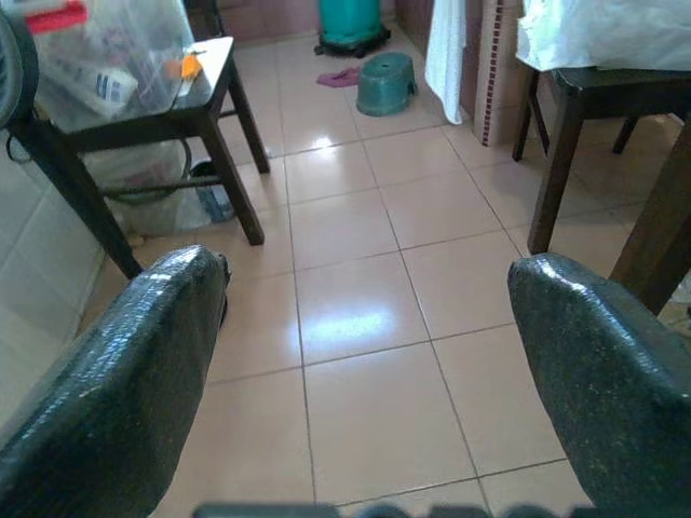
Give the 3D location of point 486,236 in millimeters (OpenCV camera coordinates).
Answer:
(340, -41, 1057)

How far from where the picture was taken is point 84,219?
2.711 ft

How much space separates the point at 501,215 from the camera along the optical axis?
43.13 inches

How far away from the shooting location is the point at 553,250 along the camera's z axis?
1021mm

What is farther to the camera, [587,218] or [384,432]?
[587,218]

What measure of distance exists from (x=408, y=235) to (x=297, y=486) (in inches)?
24.15

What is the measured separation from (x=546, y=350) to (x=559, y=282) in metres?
0.014

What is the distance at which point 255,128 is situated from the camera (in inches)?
50.51

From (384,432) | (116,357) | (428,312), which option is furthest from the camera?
(428,312)

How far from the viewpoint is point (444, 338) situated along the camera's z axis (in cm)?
89.8

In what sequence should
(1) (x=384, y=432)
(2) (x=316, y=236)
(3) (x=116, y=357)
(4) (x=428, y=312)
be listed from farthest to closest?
(2) (x=316, y=236)
(4) (x=428, y=312)
(1) (x=384, y=432)
(3) (x=116, y=357)

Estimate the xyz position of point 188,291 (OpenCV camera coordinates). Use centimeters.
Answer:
(-2.8, 0.7, 7.9)

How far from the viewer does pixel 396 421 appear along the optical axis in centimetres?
80.2

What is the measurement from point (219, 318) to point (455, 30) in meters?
1.342

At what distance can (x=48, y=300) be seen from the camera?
3.156 ft

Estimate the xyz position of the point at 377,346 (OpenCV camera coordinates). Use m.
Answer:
(0.067, 0.193, 0.911)

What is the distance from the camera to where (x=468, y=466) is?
726 millimetres

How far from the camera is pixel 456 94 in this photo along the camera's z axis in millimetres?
1336

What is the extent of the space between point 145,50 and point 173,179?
382mm

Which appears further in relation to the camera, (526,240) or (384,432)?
(526,240)

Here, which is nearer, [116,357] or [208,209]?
[116,357]

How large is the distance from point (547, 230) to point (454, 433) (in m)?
0.478

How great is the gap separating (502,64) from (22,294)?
4.033 ft
